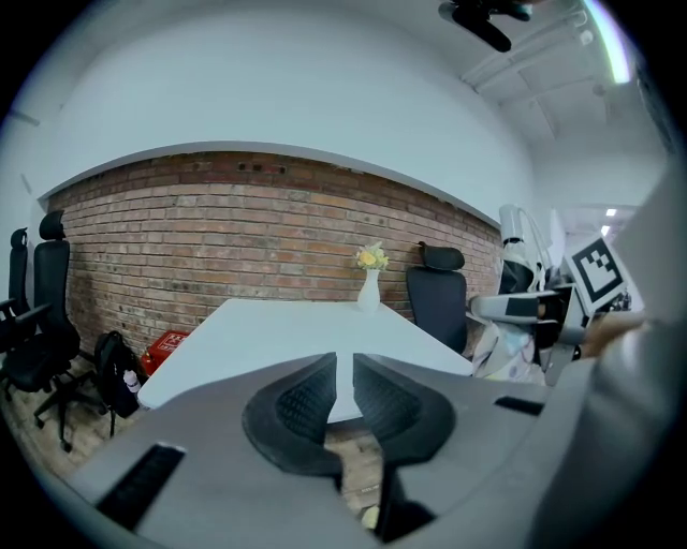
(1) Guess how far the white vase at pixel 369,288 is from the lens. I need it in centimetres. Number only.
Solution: 74.5
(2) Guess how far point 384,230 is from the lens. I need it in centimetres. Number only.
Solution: 87.8
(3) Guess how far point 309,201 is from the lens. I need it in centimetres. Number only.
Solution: 74.1
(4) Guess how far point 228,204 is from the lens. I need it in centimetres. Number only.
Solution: 63.6
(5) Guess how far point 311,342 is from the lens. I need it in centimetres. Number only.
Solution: 46.4
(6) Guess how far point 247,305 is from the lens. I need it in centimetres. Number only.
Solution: 67.2
